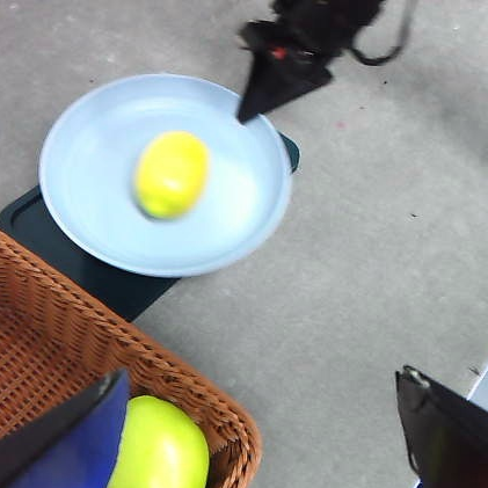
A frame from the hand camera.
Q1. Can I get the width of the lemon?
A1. around 61 millimetres

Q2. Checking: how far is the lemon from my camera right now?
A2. around 456 millimetres

